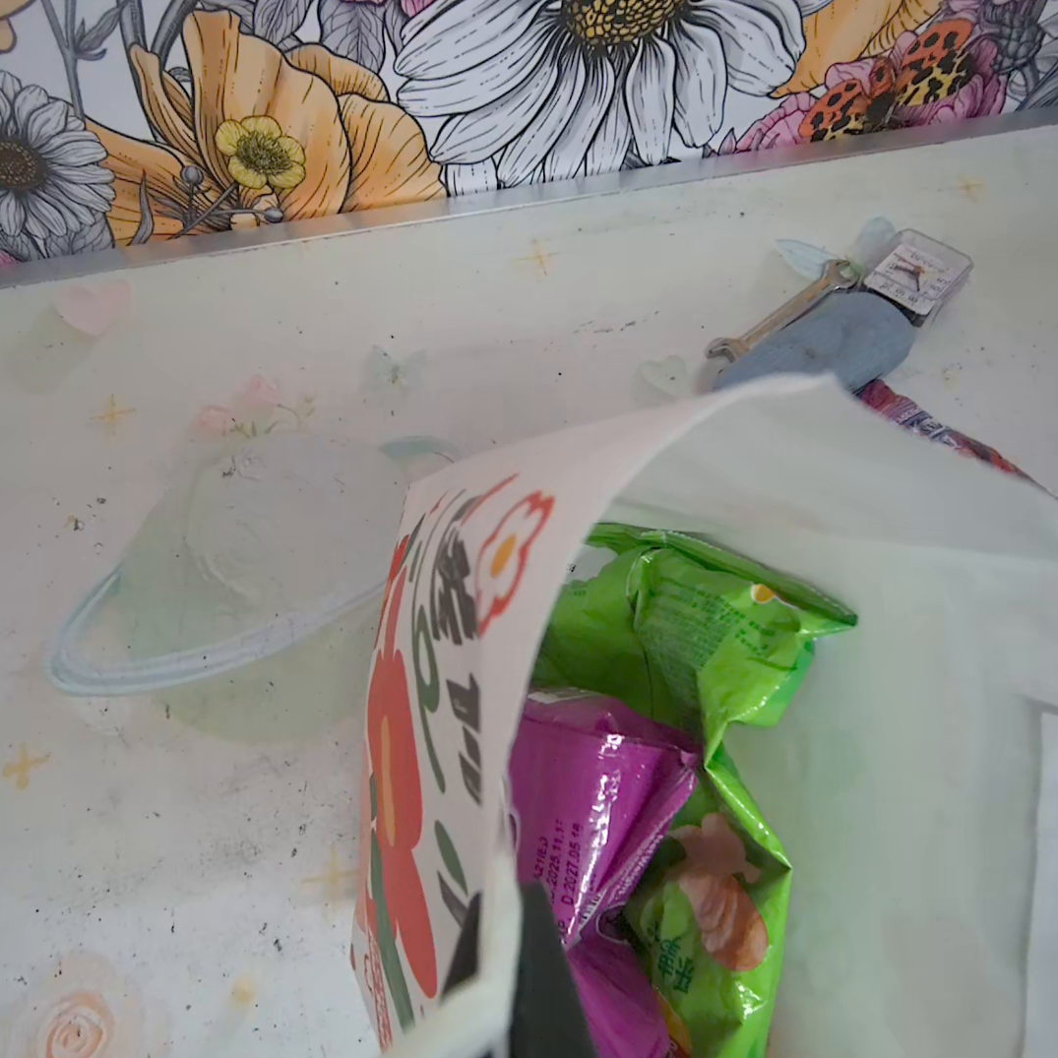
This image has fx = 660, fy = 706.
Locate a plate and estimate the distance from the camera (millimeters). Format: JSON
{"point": null, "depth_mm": null}
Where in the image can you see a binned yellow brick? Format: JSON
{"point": null}
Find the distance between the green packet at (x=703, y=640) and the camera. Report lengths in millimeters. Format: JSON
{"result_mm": 192}
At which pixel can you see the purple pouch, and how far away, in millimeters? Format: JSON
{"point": [597, 792], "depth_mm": 183}
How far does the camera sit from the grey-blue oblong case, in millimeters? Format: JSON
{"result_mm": 453}
